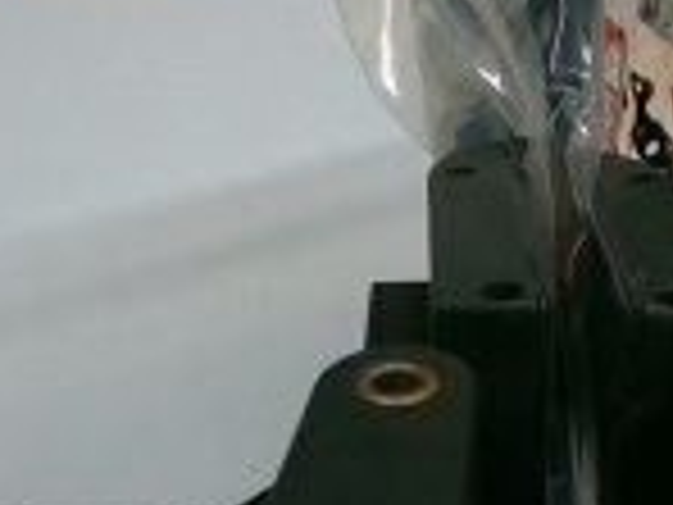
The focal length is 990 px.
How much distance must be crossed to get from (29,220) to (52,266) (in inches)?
0.87

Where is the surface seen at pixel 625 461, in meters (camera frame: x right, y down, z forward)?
(0.025, 0.018, 0.082)

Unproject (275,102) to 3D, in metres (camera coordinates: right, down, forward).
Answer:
(-0.021, -0.055, 0.370)

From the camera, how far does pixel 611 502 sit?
0.085 m

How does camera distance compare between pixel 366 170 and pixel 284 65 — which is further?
pixel 284 65

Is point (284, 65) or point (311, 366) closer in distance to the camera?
point (311, 366)

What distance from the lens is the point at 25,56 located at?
0.374 m

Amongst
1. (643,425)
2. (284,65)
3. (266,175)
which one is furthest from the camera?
(284,65)

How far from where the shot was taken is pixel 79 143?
0.343 meters

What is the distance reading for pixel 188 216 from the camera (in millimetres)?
320

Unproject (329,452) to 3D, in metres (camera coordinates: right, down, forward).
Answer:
(0.000, 0.014, 0.068)

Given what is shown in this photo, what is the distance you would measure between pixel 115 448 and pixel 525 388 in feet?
0.622

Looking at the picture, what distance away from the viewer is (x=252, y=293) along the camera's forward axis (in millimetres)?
296

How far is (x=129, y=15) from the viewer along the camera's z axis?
1.311 feet

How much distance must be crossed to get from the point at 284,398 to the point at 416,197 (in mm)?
99

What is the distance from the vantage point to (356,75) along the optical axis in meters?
0.388

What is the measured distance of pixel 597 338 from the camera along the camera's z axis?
89 millimetres

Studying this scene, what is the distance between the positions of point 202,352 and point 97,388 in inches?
1.13

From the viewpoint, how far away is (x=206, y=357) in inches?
10.92

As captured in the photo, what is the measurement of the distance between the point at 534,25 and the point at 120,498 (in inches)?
6.93

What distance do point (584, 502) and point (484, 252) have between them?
2.5cm

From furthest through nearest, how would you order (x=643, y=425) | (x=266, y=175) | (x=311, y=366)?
(x=266, y=175), (x=311, y=366), (x=643, y=425)
